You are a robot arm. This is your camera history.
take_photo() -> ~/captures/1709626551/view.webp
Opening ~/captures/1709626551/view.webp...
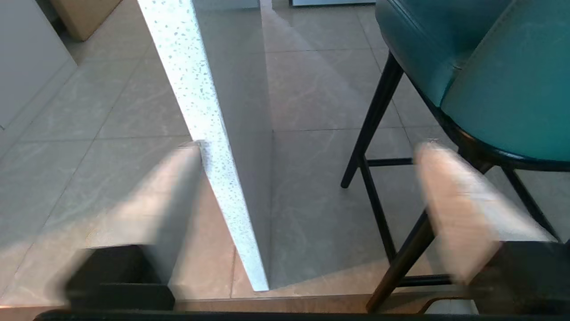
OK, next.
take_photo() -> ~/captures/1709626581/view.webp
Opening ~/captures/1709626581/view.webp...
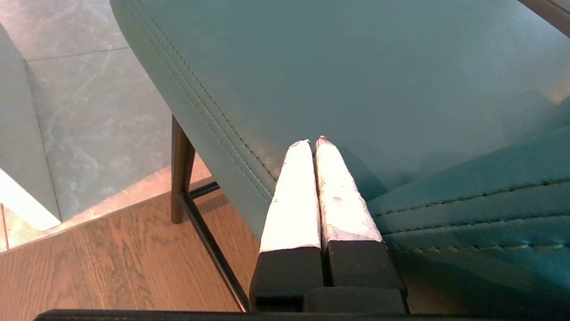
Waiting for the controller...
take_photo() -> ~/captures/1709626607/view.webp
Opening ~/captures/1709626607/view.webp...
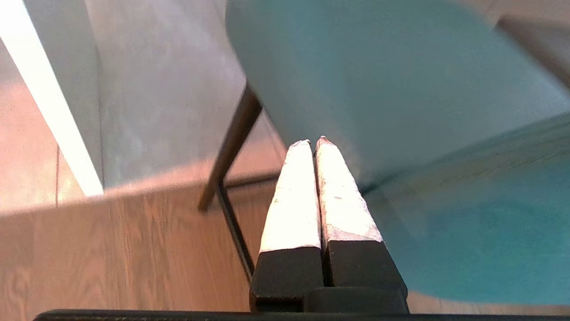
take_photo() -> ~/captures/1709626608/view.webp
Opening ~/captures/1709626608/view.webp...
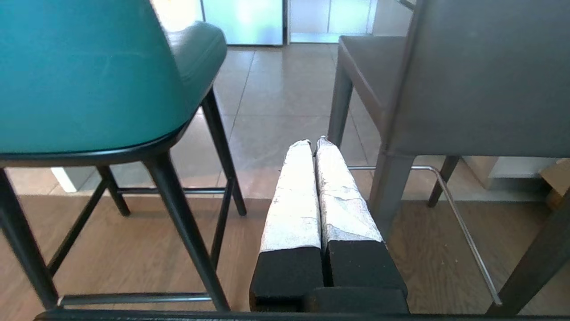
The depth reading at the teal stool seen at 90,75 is 28.0 cm.
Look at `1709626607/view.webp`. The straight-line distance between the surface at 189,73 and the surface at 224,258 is 71.0 cm.
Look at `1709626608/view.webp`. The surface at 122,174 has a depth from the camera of 113.6 cm.
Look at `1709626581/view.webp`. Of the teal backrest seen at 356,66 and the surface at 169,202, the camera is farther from the surface at 169,202.
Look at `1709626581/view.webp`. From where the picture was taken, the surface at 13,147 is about 56.4 cm away.
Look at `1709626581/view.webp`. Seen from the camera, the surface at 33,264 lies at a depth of 61.3 cm.
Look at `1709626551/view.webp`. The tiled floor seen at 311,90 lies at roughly 128.9 cm from the camera.
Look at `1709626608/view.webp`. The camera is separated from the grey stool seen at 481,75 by 31.2 cm.
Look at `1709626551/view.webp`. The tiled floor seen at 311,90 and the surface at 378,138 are 38.9 cm apart.
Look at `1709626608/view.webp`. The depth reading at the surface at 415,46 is 30.1 cm.
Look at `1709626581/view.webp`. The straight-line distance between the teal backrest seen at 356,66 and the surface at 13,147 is 68.2 cm.
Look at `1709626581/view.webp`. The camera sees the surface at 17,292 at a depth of 58.2 cm.
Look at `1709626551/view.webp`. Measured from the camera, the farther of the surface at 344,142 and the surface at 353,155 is the surface at 344,142.
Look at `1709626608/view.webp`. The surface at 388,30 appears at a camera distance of 196.9 cm.
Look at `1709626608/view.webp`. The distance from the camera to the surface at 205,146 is 128.8 cm.
